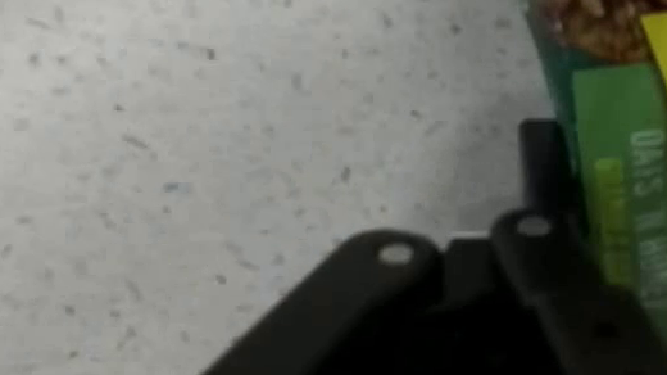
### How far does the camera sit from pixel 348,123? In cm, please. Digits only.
18.6

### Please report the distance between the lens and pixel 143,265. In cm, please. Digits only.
20.2

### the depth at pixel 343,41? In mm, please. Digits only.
179

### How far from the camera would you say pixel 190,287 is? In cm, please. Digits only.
20.4

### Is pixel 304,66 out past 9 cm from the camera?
yes

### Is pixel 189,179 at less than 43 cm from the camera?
yes

